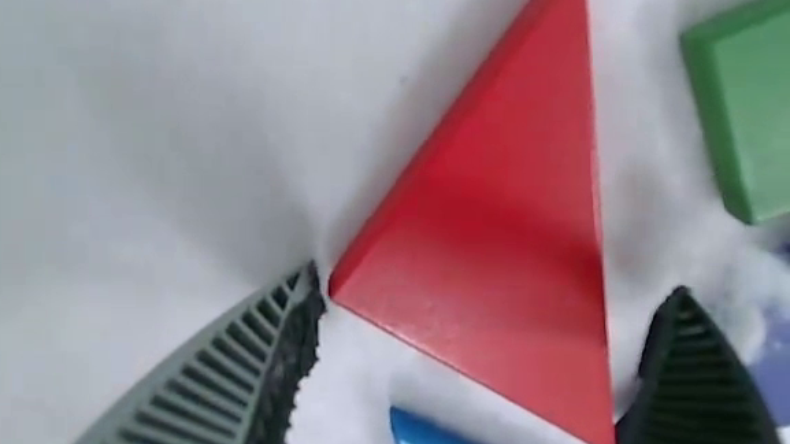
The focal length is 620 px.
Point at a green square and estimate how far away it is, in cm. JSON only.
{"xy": [749, 114], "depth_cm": 9.8}
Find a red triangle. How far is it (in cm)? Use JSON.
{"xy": [496, 244], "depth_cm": 10.8}
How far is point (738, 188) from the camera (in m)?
0.104
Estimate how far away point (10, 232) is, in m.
0.112
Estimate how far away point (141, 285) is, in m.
0.117
